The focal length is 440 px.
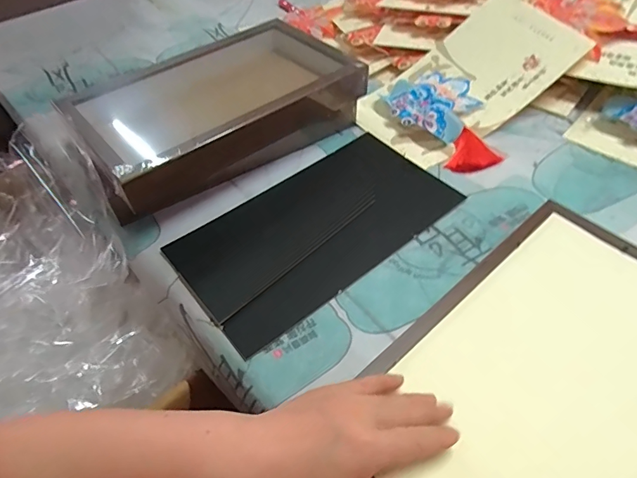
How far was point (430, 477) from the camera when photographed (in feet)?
0.997

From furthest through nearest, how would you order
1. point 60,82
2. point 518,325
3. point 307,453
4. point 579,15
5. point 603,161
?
point 60,82, point 579,15, point 603,161, point 518,325, point 307,453

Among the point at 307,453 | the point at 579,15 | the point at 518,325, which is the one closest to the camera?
the point at 307,453

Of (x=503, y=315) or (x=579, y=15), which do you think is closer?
(x=503, y=315)

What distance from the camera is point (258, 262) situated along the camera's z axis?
1.536 feet

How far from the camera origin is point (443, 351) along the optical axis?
36.9 cm

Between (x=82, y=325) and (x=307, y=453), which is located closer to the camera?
(x=307, y=453)

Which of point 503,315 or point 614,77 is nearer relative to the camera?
point 503,315

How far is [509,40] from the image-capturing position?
658mm

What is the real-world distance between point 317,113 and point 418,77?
197 mm

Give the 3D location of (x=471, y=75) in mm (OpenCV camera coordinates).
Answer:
(230, -247, 669)

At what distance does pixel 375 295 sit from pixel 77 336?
404mm

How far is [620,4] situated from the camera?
26.15 inches

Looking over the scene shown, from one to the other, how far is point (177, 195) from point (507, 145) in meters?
0.440

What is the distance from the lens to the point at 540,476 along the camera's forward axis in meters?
0.311

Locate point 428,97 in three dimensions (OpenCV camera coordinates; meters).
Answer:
(0.158, -0.203, 0.634)

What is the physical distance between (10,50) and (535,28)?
903 millimetres

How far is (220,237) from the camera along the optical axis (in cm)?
49.5

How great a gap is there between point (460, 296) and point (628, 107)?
0.445 meters

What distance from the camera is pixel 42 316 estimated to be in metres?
0.545

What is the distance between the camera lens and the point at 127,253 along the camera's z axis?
49.9 centimetres

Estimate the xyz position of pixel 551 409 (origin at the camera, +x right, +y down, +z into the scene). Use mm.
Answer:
(180, 132, 344)

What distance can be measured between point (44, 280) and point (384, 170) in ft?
1.460
